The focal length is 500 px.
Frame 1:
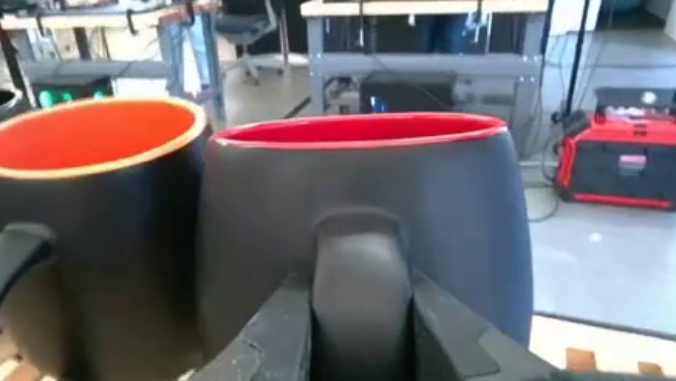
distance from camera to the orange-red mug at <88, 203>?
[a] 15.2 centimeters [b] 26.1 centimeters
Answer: a
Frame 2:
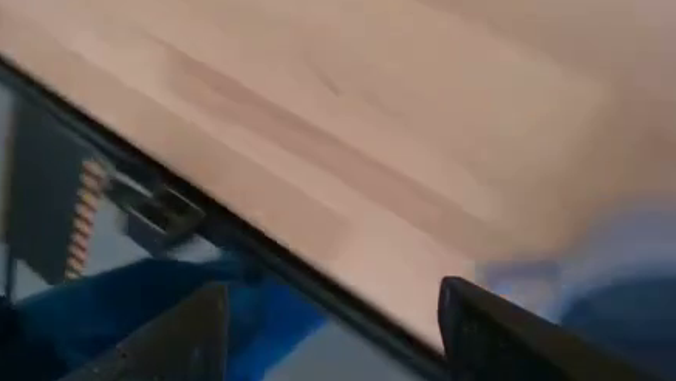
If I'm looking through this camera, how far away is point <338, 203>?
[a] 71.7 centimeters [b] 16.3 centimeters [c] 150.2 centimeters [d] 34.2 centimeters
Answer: d
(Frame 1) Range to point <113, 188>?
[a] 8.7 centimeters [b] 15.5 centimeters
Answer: b
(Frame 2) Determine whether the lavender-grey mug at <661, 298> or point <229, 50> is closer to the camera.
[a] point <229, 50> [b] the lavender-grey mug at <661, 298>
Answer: b
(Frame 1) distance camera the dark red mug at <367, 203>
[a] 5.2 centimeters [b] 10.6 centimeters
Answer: b
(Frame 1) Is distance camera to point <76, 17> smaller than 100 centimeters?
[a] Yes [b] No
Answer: b
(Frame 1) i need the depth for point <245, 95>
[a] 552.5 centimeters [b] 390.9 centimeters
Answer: b
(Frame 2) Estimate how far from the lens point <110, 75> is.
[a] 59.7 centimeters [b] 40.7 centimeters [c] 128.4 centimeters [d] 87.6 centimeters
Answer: b
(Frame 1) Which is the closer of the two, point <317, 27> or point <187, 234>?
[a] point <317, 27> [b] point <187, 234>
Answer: b
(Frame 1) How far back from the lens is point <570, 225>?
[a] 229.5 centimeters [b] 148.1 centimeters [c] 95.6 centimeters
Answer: a
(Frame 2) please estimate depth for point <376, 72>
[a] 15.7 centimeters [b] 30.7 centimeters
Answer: b
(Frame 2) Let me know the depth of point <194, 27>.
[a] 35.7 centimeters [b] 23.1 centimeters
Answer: a
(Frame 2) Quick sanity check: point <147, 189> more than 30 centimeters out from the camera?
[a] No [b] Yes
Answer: b
